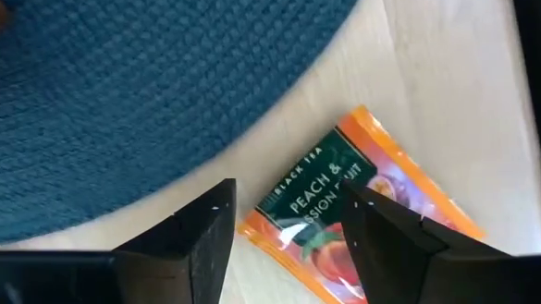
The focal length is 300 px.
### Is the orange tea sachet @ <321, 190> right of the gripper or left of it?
right

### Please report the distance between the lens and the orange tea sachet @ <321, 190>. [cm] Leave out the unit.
11

